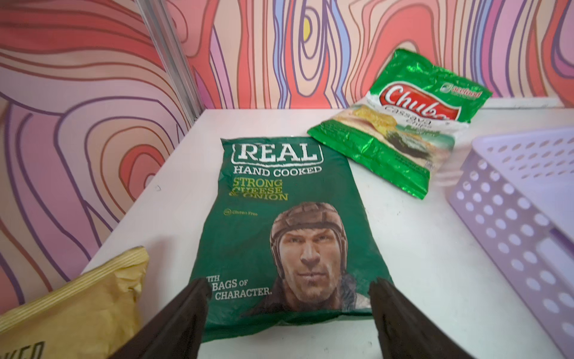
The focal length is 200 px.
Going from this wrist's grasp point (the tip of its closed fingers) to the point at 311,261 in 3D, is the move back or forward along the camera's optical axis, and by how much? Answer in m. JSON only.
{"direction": "forward", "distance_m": 0.085}

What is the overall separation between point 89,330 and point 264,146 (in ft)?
0.81

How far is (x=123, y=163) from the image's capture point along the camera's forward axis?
0.33 meters

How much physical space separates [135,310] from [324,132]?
29.3 centimetres

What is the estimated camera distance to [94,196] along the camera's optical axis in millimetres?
286

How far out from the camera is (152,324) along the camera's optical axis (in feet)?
0.22

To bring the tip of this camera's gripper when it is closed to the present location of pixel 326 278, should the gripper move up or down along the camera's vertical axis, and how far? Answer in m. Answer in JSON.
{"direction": "down", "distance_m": 0.031}

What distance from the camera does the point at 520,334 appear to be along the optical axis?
0.16m

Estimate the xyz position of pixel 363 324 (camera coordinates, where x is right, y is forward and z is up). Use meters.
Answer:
(0.066, 0.175, -0.121)

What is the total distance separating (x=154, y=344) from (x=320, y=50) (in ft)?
1.43

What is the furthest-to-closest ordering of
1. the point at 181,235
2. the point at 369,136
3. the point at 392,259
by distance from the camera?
the point at 369,136
the point at 181,235
the point at 392,259

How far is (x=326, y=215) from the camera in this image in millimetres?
220

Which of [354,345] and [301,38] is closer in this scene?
[354,345]

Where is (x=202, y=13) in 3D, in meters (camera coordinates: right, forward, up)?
(-0.154, 0.362, 0.276)

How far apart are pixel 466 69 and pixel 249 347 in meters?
0.54

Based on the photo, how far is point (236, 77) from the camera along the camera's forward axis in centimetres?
43.0

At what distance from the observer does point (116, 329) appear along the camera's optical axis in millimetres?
148

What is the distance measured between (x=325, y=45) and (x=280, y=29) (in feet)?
0.29

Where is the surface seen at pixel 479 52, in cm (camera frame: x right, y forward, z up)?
(34.5, 35.9, 20.9)

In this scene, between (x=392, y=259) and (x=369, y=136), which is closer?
(x=392, y=259)

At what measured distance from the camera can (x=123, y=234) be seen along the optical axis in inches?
10.01

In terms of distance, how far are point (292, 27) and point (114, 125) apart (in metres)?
0.33

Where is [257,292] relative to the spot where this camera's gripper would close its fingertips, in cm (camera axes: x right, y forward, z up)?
(-2.5, 7.4, -4.1)

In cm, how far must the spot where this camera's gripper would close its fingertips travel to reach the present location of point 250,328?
9.8

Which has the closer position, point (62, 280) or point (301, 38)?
point (62, 280)

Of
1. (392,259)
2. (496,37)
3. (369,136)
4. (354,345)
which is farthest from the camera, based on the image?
(496,37)

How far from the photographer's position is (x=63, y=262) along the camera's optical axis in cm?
25.2
